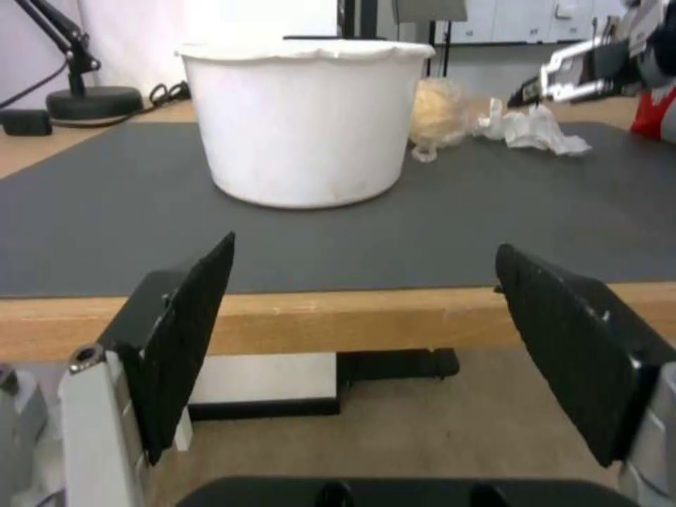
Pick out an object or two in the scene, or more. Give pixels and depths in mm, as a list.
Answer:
- dark grey mat (105,224): 266 mm
- white round bowl (304,119): 248 mm

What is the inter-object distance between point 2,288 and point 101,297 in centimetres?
6.2

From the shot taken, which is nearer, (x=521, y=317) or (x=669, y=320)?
(x=521, y=317)

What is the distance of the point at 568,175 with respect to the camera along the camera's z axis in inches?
14.30

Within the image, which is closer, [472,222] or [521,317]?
[521,317]

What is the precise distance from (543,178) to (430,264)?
209mm

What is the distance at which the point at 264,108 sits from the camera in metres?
0.246

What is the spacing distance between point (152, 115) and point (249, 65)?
463mm

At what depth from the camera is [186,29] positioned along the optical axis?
2.423 feet

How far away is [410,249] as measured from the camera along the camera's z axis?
0.243 m

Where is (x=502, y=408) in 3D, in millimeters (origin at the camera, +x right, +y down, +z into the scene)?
(563, 392, 1160)

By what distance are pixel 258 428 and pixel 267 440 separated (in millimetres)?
50

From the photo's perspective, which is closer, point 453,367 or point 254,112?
point 254,112

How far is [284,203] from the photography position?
0.281 meters

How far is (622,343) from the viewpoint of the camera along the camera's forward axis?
75mm

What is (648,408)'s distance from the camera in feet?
0.235

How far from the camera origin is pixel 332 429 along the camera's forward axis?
1089 millimetres

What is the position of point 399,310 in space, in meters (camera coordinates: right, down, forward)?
(0.037, 0.024, 0.203)
